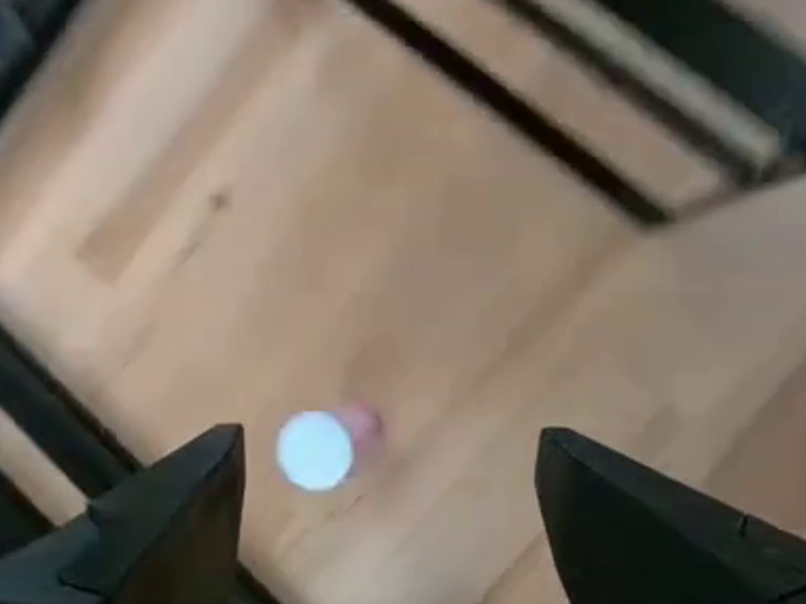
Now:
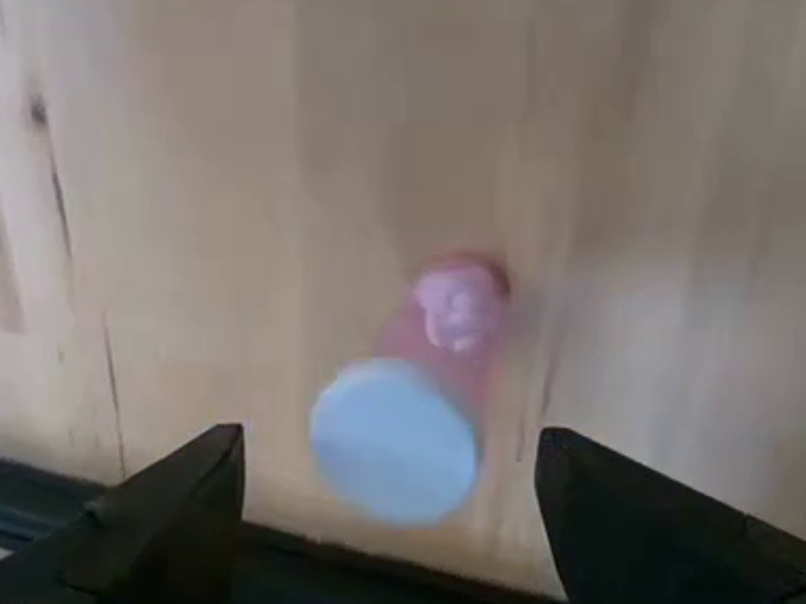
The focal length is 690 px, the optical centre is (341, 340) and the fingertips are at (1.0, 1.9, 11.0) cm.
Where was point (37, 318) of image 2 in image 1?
[125, 286]
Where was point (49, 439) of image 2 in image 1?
[64, 352]
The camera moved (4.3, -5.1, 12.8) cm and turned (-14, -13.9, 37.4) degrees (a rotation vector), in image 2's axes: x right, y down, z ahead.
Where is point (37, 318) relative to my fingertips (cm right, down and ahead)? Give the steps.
Match in image 1: (125, 286)
Lens distortion: small
Without the rotation = (125, 286) rotated by (14, 13.9, -37.4) degrees = (244, 218)
Parallax in x = 244 − 37 = 207 px
Pixels from centre = 244 − 341 = -97 px
Depth = (focal length × move right − pixels from centre × move ahead) / parallax = (690 × 4.3 − (-97) × 12.8) / 207 = (2967 − (-1241.6)) / 207 = 4208.6 / 207 = 20.3 cm
Right of the camera = (x − centre x) × depth / focal length = (37 − 341) × 20.3 / 690 = -8.9 cm
Down from the camera = (y − centre y) × depth / focal length = (318 − 340) × 20.3 / 690 = -0.6 cm
From the fingertips = (right, down, depth) − fingertips = (-8.9, -0.6, 20.3) − (1.0, 1.9, 11.0) = (-9.9, -2.5, 9.3) cm
Between the fingers? no
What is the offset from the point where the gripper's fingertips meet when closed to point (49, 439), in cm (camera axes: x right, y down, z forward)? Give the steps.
Match in image 1: (64, 352)
Lens distortion: small
Without the rotation = (64, 352) rotated by (14, 13.9, -37.4) degrees = (242, 303)
Parallax in x = 242 − 49 = 193 px
Pixels from centre = 242 − 341 = -99 px
Depth = (focal length × move right − pixels from centre × move ahead) / parallax = (690 × 4.3 − (-99) × 12.8) / 193 = (2967 − (-1267.2)) / 193 = 4234.2 / 193 = 21.9 cm
Right of the camera = (x − centre x) × depth / focal length = (49 − 341) × 21.9 / 690 = -9.3 cm
Down from the camera = (y − centre y) × depth / focal length = (439 − 340) × 21.9 / 690 = 3.1 cm
From the fingertips = (right, down, depth) − fingertips = (-9.3, 3.1, 21.9) − (1.0, 1.9, 11.0) = (-10.3, 1.2, 10.9) cm
Between the fingers? no
